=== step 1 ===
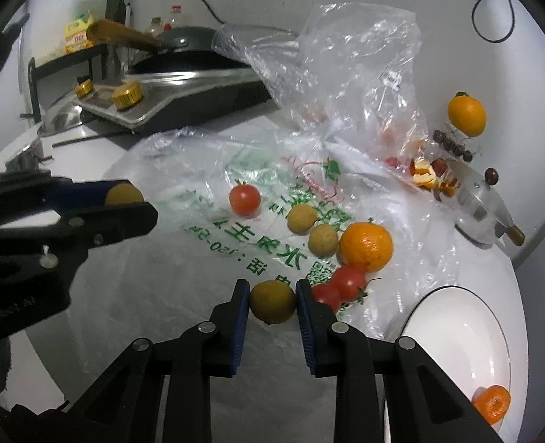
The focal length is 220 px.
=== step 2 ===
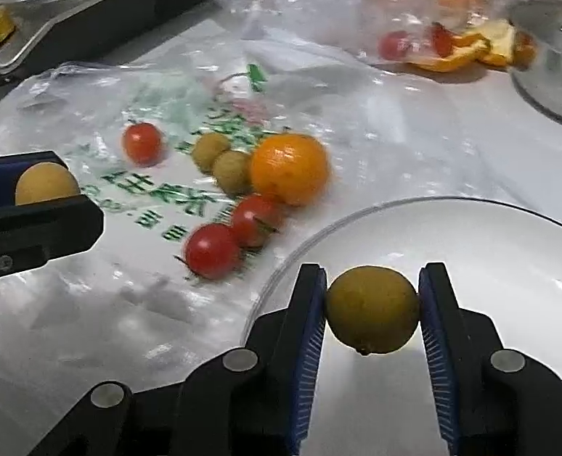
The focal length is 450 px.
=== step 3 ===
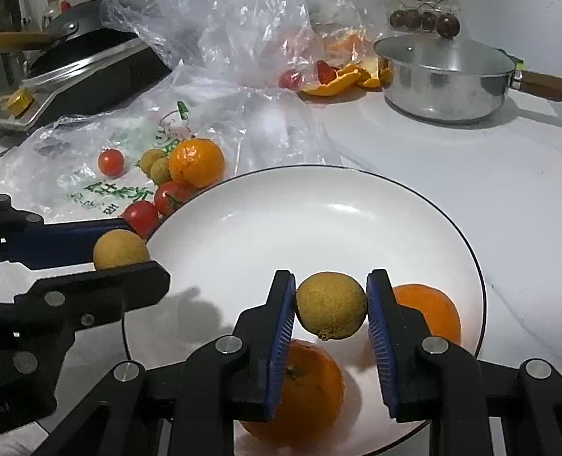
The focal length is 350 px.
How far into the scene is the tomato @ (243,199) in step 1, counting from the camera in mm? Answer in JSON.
{"value_mm": 189}

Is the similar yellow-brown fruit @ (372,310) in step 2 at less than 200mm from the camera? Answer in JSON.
{"value": true}

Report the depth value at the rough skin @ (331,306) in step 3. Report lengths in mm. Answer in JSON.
{"value_mm": 110}

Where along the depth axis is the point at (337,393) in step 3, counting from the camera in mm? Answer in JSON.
{"value_mm": 111}

